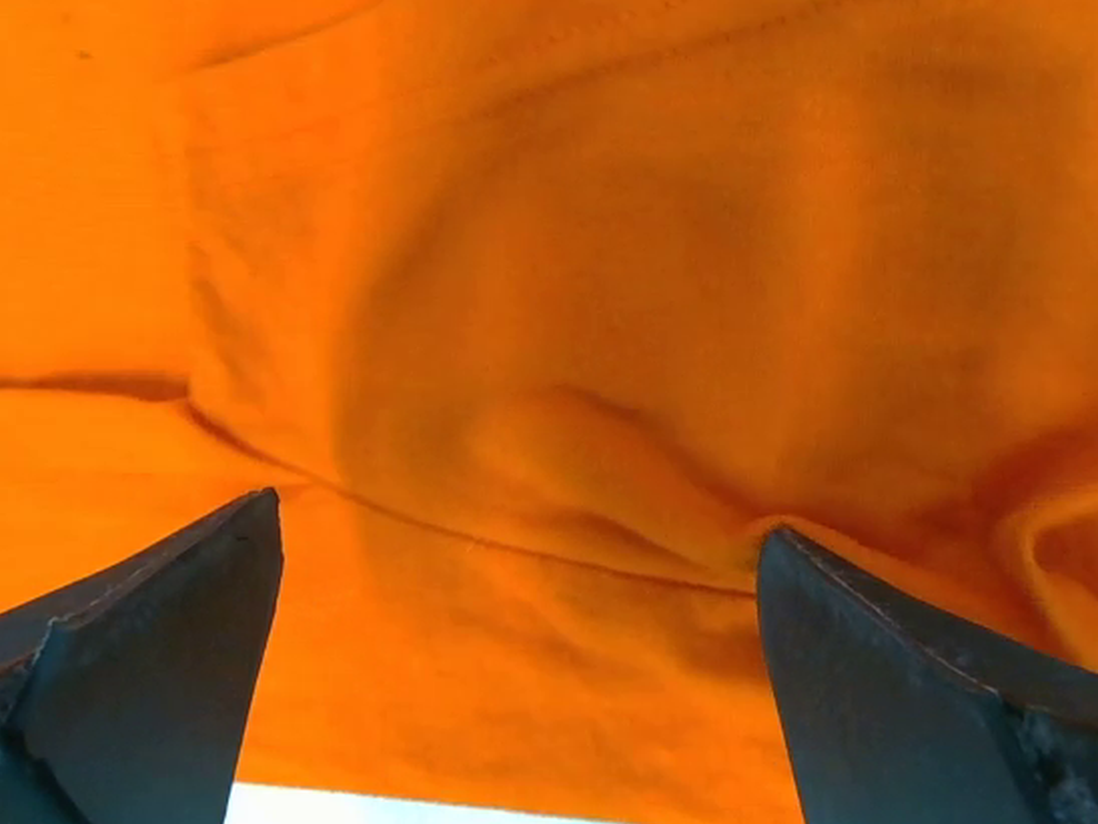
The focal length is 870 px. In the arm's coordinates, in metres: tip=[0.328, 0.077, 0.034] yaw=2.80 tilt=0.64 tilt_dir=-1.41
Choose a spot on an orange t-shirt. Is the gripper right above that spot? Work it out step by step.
Orange t-shirt: pixel (600, 261)
Going straight down, the gripper lands at: (547, 497)
Error right in the picture ~ 0.009 m
Error up in the picture ~ 0.046 m
Picture right, in the arm's axes = (cos(yaw), sin(yaw)) = (cos(2.80), sin(2.80)) = (-0.942, 0.335)
Picture up, in the arm's axes = (-sin(yaw), cos(yaw)) = (-0.335, -0.942)
Move = error right * picture right + error up * picture up = 0.009 * (-0.942, 0.335) + 0.046 * (-0.335, -0.942) = (-0.024, -0.040) m
Goal = tip + move = (0.328, 0.077) + (-0.024, -0.040) = (0.304, 0.037) m
Distance to move = sqrt((-0.024)**2 + (-0.040)**2) = 0.047 m
Lined up (within 0.02 m)? 0.047 >= 0.02, so no
